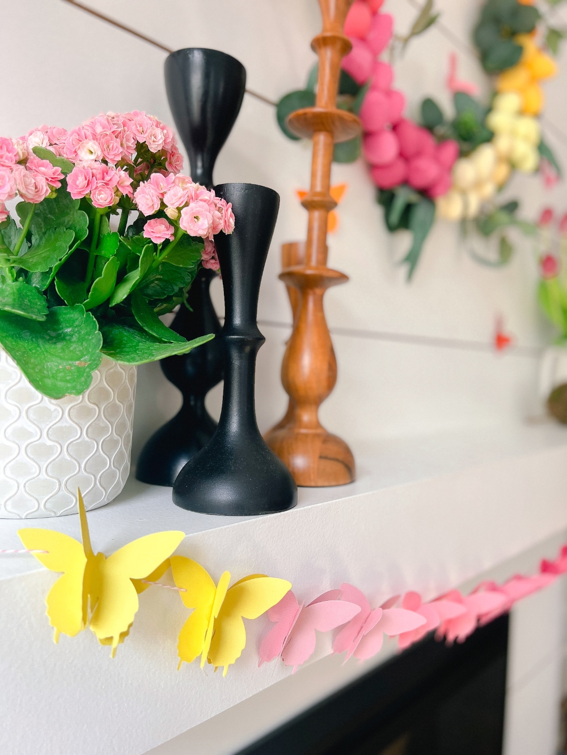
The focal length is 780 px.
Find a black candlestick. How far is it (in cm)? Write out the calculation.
Location: (203, 141)
Endpoints: (169, 485), (208, 50)
Size in pixels = √((208 − 169)² + (485 − 50)²) = 437 px
Actual size ≈ 29.2 cm
Depth = focal length × actual size ÷ size in pixels = 780 × 29.2 ÷ 437 = 52.1 cm
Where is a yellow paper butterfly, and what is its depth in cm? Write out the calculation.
Location: (98, 579)
Endpoints: (53, 585), (166, 568)
Size in pixels = √((166 − 53)² + (585 − 568)²) = 114 px
Actual size ≈ 5.3 cm
Depth = focal length × actual size ÷ size in pixels = 780 × 5.3 ÷ 114 = 36.3 cm
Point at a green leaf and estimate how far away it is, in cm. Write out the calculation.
Location: (140, 342)
Endpoints: (103, 340), (210, 340)
Size in pixels = 210 − 103 = 107 px
Actual size ≈ 5.6 cm
Depth = focal length × actual size ÷ size in pixels = 780 × 5.6 ÷ 107 = 40.8 cm
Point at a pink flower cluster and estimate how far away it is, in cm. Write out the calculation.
Location: (185, 210)
Endpoints: (138, 186), (231, 233)
Size in pixels = √((231 − 138)² + (233 − 186)²) = 104 px
Actual size ≈ 5.3 cm
Depth = focal length × actual size ÷ size in pixels = 780 × 5.3 ÷ 104 = 39.8 cm
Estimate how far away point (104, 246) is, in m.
0.41
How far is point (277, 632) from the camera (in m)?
0.45
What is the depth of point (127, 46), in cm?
56.0
